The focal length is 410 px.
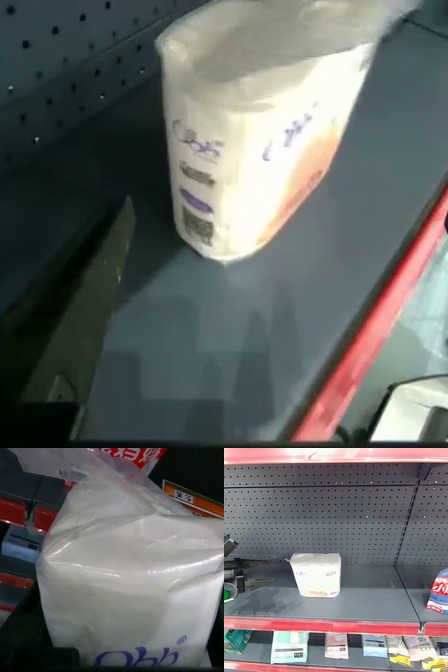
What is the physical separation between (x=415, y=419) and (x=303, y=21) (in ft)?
3.420

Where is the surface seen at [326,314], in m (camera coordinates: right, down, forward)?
(0.071, 0.063, 0.277)

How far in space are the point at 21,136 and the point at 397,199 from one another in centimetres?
31.3

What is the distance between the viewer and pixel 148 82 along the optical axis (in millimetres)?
421

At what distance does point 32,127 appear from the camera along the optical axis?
353mm

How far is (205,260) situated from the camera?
30.8cm

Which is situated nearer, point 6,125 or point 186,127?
point 186,127

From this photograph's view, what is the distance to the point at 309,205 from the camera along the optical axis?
32.8 centimetres

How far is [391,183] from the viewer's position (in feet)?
1.104

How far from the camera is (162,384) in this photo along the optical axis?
0.259 meters

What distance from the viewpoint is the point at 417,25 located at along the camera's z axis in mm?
478

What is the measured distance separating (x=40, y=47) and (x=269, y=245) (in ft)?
0.759

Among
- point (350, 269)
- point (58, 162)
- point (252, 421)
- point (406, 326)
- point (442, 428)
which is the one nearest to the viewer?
point (252, 421)

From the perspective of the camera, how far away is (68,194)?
347mm

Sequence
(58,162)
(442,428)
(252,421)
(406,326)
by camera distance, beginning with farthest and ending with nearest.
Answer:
(406,326) > (442,428) > (58,162) > (252,421)

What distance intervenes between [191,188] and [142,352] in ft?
0.379

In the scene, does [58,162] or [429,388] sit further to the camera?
[429,388]

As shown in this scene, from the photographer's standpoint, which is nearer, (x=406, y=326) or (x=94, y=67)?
(x=94, y=67)

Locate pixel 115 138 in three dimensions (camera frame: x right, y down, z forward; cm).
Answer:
(-9.7, -7.7, 38.1)

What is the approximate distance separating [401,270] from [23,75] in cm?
32.8

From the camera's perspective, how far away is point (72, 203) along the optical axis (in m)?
0.342

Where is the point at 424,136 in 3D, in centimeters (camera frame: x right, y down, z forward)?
(18.6, -8.1, 36.4)

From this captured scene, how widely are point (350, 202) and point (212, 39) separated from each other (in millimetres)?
191
